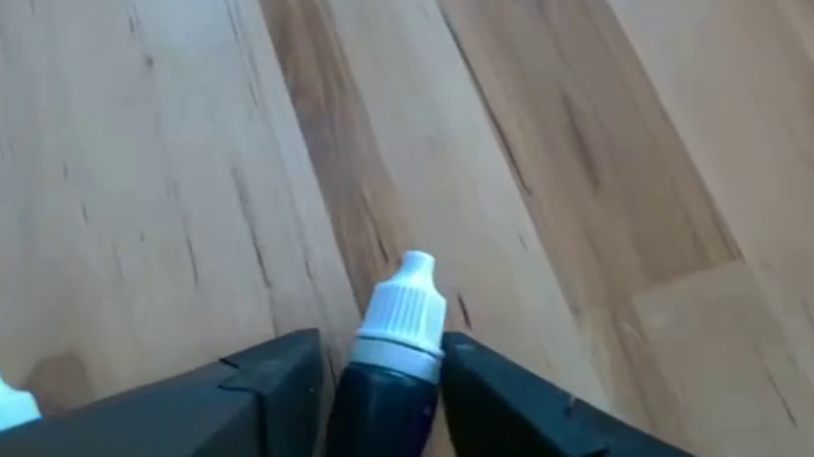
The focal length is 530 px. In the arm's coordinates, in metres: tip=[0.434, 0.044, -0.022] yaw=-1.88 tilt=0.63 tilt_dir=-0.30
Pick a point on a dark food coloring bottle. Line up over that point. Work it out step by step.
Dark food coloring bottle: pixel (387, 382)
Where the gripper would land: (387, 354)
Offset right in the picture: about -0.003 m
Offset up in the picture: about -0.007 m
Picture right, in the arm's axes = (cos(yaw), sin(yaw)) = (cos(-1.88), sin(-1.88)) = (-0.304, -0.953)
Picture up, in the arm's axes = (-sin(yaw), cos(yaw)) = (0.953, -0.304)
Move = offset right * picture right + offset up * picture up = -0.003 * (-0.304, -0.953) + (-0.007) * (0.953, -0.304) = (-0.006, 0.005) m
New position = tip + move = (0.434, 0.044) + (-0.006, 0.005) = (0.428, 0.049) m
Length of the move = sqrt((-0.006)^2 + 0.005^2) = 0.008 m
Lined up before the move (within 0.02 m)? 0.008 < 0.02, so yes
